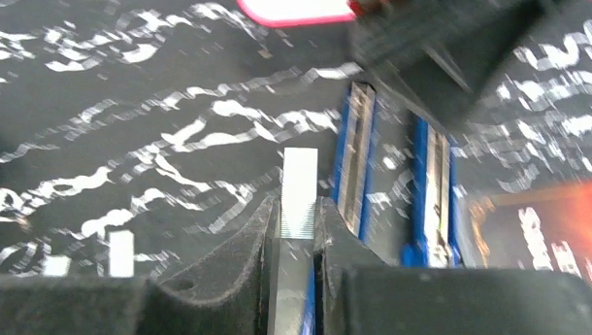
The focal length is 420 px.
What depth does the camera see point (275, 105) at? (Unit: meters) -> 0.332 m
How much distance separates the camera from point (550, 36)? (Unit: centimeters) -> 40.5 cm
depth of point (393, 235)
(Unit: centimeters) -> 29.1 cm
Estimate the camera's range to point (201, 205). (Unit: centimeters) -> 28.9 cm
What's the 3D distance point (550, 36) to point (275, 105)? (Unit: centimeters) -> 29.5 cm
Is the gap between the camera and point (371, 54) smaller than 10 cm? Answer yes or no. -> no
